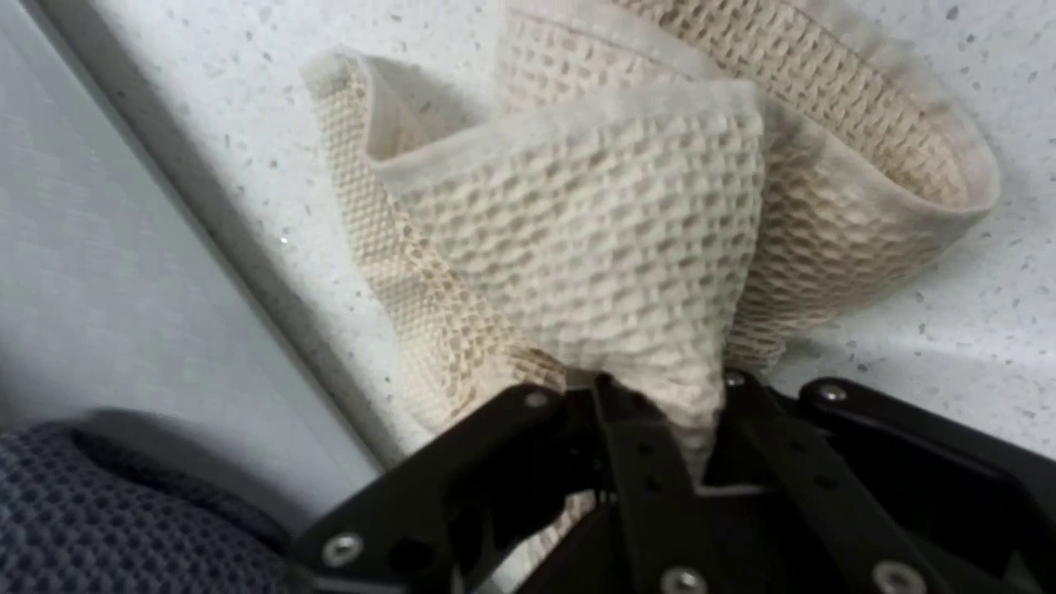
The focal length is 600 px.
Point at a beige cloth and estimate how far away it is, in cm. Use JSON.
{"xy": [728, 167], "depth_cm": 11.7}
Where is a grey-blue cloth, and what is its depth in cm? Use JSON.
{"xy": [115, 526], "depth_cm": 17.3}
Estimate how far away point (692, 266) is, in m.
0.12
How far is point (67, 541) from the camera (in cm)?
16.4
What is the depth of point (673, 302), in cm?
12.2
